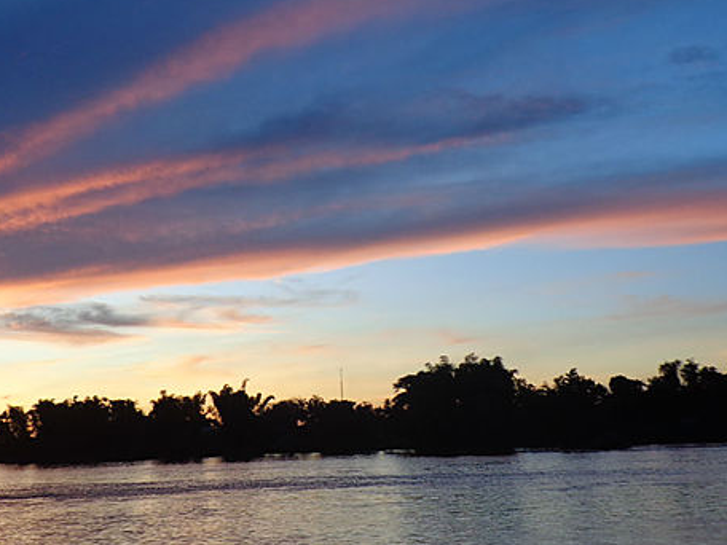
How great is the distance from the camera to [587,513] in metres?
81.0

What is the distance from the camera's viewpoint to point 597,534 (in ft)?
215

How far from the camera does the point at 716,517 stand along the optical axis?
7381 centimetres

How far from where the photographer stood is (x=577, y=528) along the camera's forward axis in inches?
2766

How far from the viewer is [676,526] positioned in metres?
68.2

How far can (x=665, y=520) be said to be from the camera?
2875 inches
